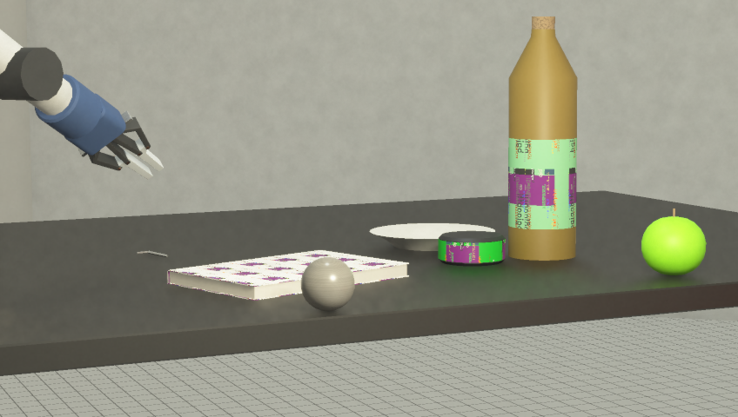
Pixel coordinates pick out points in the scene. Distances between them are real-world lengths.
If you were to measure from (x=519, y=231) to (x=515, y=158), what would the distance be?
0.09m

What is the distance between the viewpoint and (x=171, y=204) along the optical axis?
18.079 feet

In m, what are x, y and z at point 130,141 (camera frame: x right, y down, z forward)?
(-0.330, -0.093, 2.079)

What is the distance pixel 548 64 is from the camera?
191.1 centimetres

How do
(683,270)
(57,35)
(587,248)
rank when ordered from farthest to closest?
(57,35)
(587,248)
(683,270)

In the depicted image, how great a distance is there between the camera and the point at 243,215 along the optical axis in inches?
96.23

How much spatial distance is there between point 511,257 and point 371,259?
0.22m

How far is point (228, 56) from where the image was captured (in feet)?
17.64

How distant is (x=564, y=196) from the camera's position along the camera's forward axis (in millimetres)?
1927

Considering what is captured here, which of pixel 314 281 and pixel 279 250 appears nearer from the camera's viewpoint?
pixel 314 281

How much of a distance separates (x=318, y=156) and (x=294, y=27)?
46.3 centimetres

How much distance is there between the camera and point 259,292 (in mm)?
1653

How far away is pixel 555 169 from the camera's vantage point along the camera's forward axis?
191.8 centimetres

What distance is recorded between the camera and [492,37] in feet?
16.65

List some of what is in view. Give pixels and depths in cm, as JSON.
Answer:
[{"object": "plate", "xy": [421, 234], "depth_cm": 213.0}, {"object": "can", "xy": [472, 248], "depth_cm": 187.8}]

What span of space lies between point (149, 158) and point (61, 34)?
3608 millimetres

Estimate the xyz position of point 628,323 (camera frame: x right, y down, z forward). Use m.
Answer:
(0.844, 0.375, 4.893)

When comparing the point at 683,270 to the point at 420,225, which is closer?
the point at 683,270
